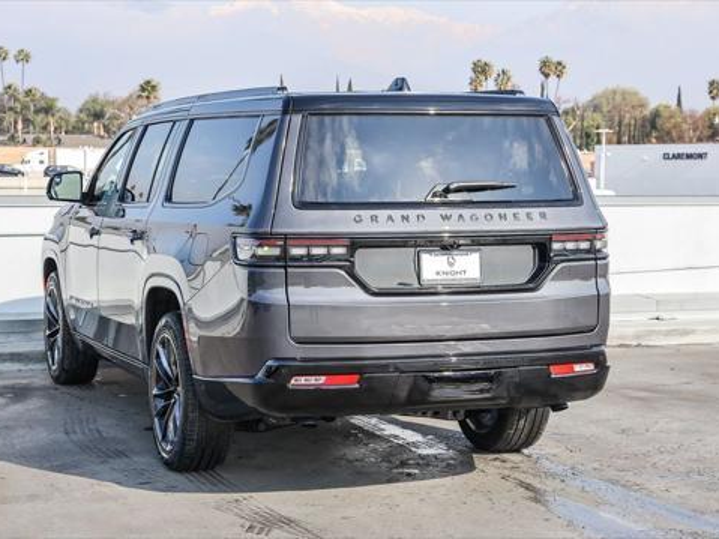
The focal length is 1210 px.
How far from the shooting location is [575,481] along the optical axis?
6.45 metres

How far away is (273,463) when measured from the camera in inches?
267

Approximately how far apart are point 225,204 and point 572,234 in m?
1.70

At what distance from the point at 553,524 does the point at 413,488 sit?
898 millimetres

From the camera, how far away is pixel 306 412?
5.58m

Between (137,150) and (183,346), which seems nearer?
(183,346)

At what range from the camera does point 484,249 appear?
18.8 ft

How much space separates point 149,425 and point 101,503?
1.88 m

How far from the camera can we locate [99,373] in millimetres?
9896

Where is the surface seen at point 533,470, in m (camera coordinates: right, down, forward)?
(0.96, 1.11, 6.69)

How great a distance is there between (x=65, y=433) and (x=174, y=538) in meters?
2.42

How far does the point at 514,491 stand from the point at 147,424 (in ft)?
8.92

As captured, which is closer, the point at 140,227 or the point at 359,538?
the point at 359,538

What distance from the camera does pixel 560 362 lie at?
5855 millimetres

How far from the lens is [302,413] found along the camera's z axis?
558 cm

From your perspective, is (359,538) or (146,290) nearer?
(359,538)

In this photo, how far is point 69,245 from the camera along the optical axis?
8.63 m

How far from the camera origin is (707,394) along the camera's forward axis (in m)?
9.22

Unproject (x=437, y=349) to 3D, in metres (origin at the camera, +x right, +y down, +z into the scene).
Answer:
(0.36, 0.37, 5.60)

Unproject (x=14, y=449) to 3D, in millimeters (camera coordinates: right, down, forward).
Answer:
(-2042, 1066, 7101)

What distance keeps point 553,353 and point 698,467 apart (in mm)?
1560
